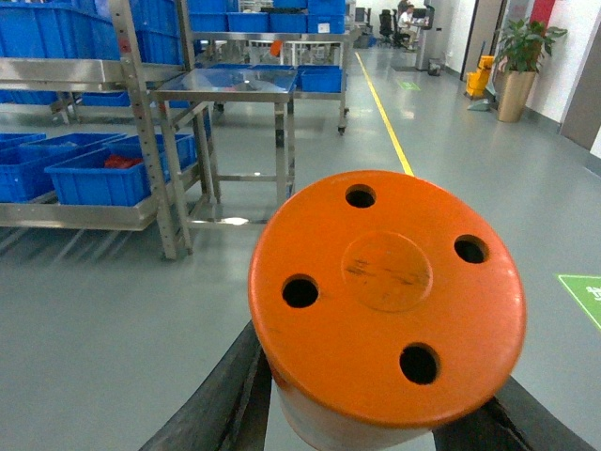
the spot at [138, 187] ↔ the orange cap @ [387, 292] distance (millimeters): 1694
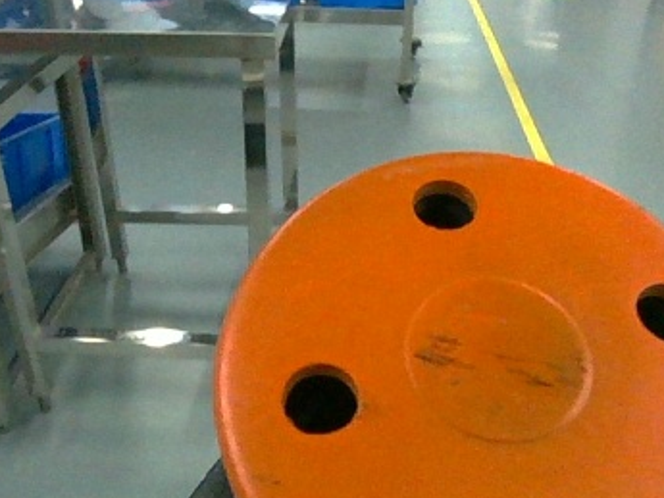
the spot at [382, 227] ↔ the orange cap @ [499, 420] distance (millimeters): 19
